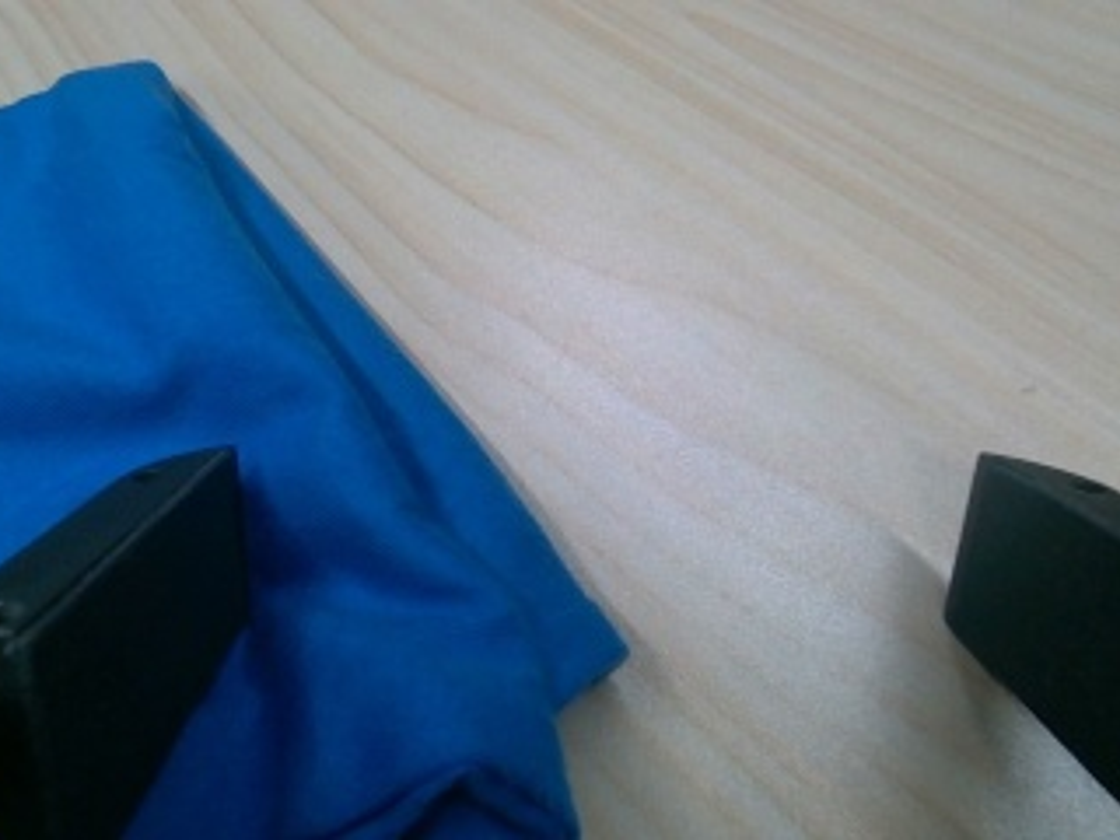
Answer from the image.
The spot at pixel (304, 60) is 0 mm above the tabletop.
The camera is 100 mm above the tabletop.
